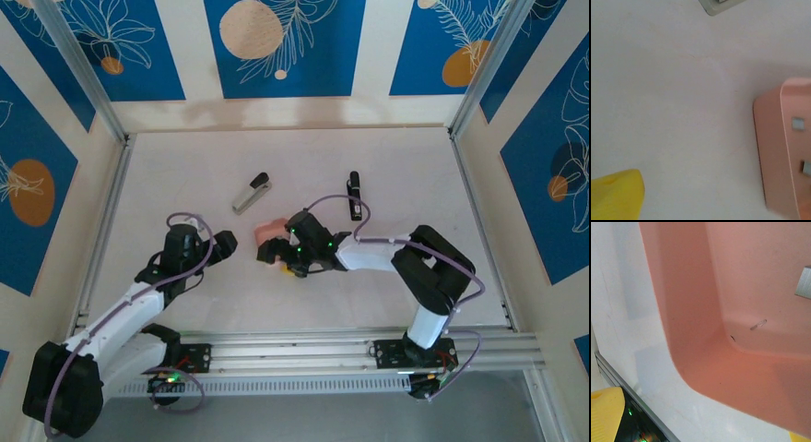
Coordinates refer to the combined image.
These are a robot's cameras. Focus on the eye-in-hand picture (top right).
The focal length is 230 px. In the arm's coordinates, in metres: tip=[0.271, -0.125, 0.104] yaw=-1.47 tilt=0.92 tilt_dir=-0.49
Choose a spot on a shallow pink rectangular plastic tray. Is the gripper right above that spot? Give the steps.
Shallow pink rectangular plastic tray: at (768, 147)
Where the gripper would land: (659, 172)
Gap right in the picture ≈ 0.087 m
Gap up in the picture ≈ 0.018 m
Picture right, in the arm's axes = (cos(yaw), sin(yaw)) = (cos(-1.47), sin(-1.47)) = (0.101, -0.995)
Picture up, in the arm's axes = (-sin(yaw), cos(yaw)) = (0.995, 0.101)
Move = gap right × picture right + gap up × picture up = 0.087 × (0.101, -0.995) + 0.018 × (0.995, 0.101) = (0.027, -0.085) m
Target = tip + move = (0.271, -0.125) + (0.027, -0.085) = (0.298, -0.210) m
Length of the move = √(0.027² + (-0.085)²) = 0.089 m
Lined up (within 0.02 m)? 0.089 ≥ 0.02, so no
